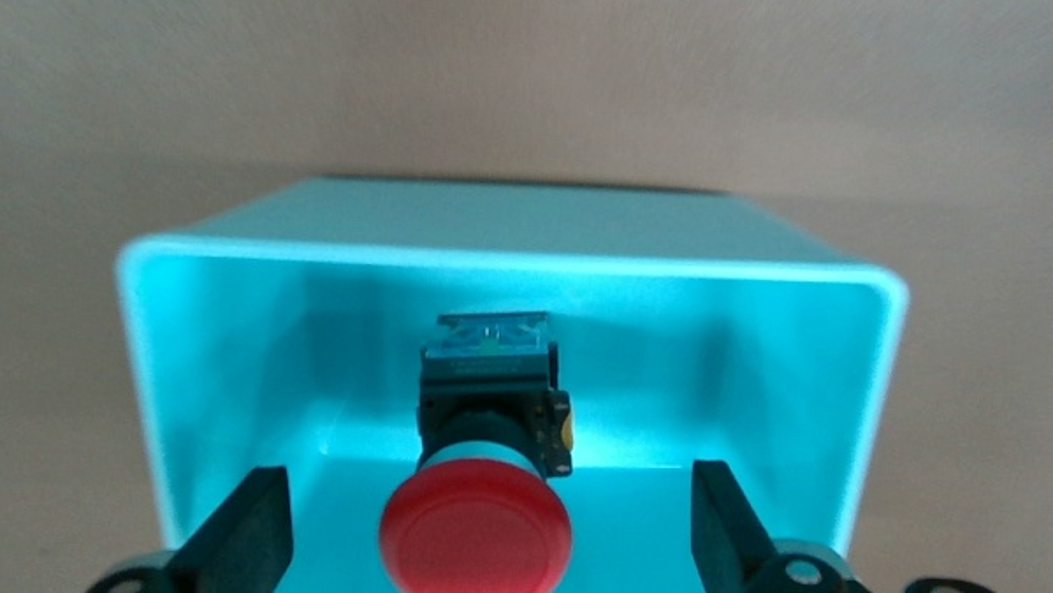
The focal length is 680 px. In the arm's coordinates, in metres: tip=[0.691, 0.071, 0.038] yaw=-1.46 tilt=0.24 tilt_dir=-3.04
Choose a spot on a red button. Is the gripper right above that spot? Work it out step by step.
Red button: pixel (475, 532)
Spot straight below the gripper: (495, 480)
Gap right in the image ≈ -0.001 m
Gap up in the image ≈ 0.014 m, after correcting for the viewing angle (in raw pixels, the point is below the landing spot)
Image right, in the arm's axes = (cos(yaw), sin(yaw)) = (cos(-1.46), sin(-1.46)) = (0.111, -0.994)
Image up, in the arm's axes = (-sin(yaw), cos(yaw)) = (0.994, 0.111)
Move = gap right · image right + gap up · image up = -0.001 · (0.111, -0.994) + 0.014 · (0.994, 0.111) = (0.014, 0.003) m
Goal = tip + move = (0.691, 0.071) + (0.014, 0.003) = (0.705, 0.074) m
Length of the move = √(0.014² + 0.003²) = 0.014 m
Lined up (within 0.02 m)? 0.014 < 0.02, so yes
